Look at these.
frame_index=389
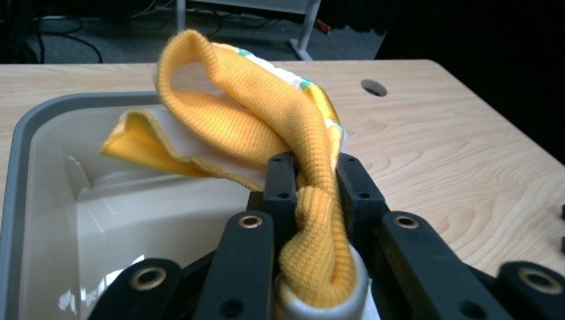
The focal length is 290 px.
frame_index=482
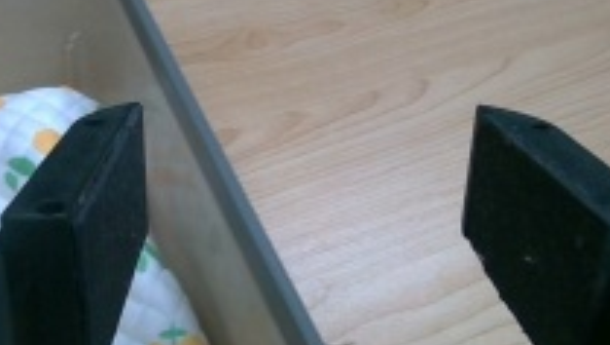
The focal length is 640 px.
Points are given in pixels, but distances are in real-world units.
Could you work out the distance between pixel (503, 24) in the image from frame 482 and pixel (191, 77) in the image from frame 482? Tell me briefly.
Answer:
8.2 in or so.
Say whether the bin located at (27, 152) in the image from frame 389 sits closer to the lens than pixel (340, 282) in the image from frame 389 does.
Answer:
no
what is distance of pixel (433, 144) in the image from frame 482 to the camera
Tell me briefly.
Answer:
Maybe 13.1 in.
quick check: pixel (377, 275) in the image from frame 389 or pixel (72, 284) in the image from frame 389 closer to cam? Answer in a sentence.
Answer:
The nearer one is pixel (377, 275) in the image from frame 389.
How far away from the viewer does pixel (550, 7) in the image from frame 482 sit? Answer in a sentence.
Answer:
Pixel (550, 7) in the image from frame 482 sits about 17.0 in away.
